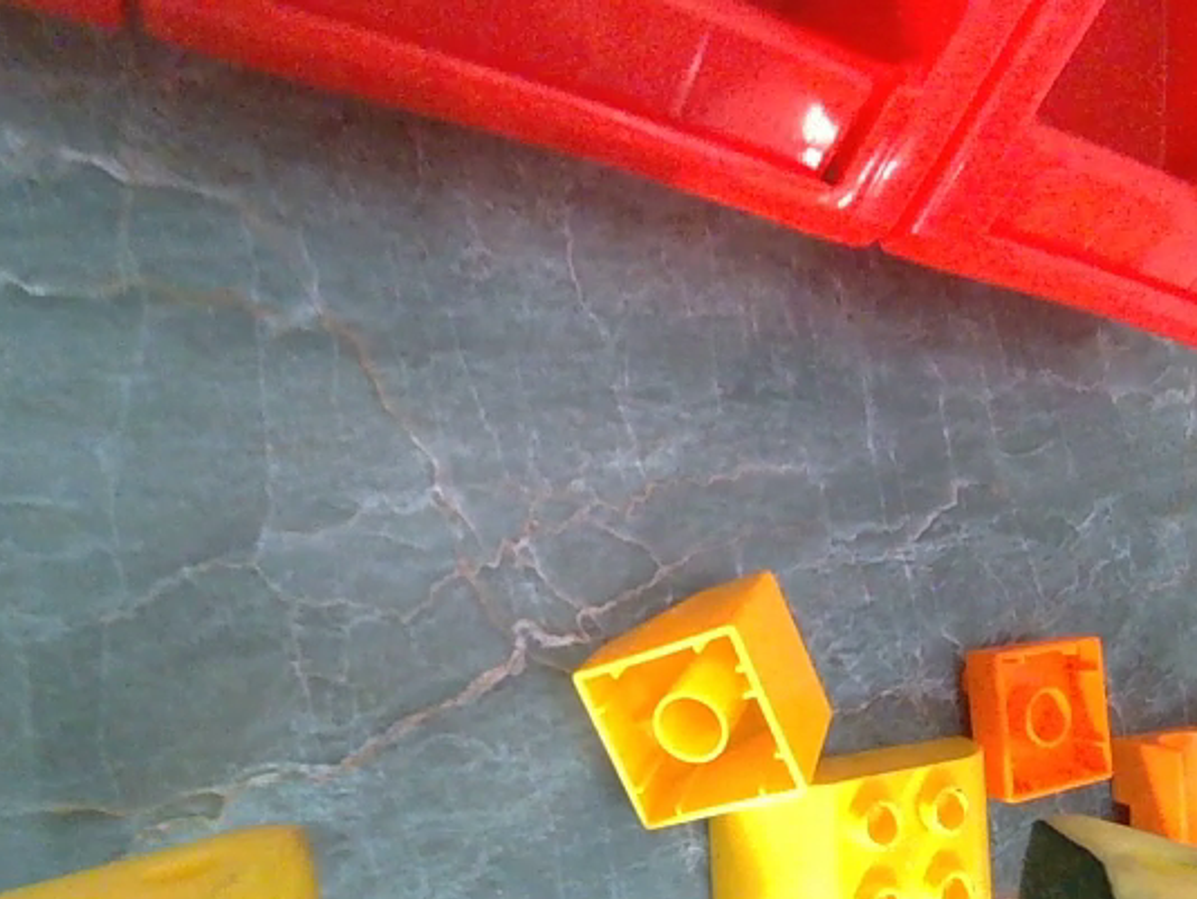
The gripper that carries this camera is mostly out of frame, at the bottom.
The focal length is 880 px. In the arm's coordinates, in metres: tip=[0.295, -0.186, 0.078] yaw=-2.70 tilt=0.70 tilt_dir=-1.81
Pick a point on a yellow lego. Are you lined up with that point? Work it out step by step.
Yellow lego: pixel (704, 705)
Going straight down, the gripper lands at: (490, 766)
Error right in the image ≈ 0.033 m
Error up in the image ≈ 0.011 m
Image right, in the arm's axes = (cos(yaw), sin(yaw)) = (cos(-2.70), sin(-2.70)) = (-0.904, -0.427)
Image up, in the arm's axes = (-sin(yaw), cos(yaw)) = (0.427, -0.904)
Move = error right · image right + error up · image up = 0.033 · (-0.904, -0.427) + 0.011 · (0.427, -0.904) = (-0.025, -0.024) m
New position = tip + move = (0.295, -0.186) + (-0.025, -0.024) = (0.270, -0.210) m
Length of the move = √((-0.025)² + (-0.024)²) = 0.035 m
Lined up (within 0.02 m)? 0.035 ≥ 0.02, so no
